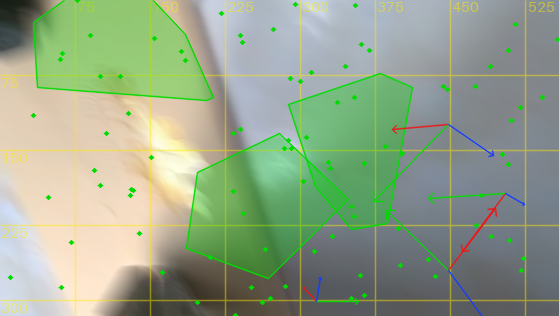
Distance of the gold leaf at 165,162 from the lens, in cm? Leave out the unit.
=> 12.9
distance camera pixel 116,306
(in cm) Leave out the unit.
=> 11.2
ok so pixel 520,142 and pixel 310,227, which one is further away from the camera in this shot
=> pixel 310,227
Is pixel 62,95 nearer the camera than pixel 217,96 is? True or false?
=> False.
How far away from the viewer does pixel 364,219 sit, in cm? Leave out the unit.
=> 10.0
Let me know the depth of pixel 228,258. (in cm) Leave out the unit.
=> 12.9
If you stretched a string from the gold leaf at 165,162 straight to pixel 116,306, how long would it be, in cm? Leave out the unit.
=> 3.2
